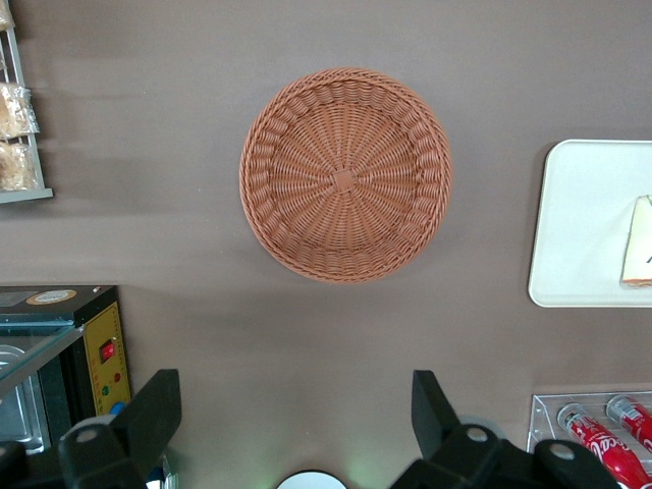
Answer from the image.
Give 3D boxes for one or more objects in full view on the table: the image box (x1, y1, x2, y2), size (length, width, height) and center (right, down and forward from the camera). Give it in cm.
round wicker basket: [239, 68, 452, 282], [28.3, 28.2, 5.8], [2.8, -9.2, 57.0] cm

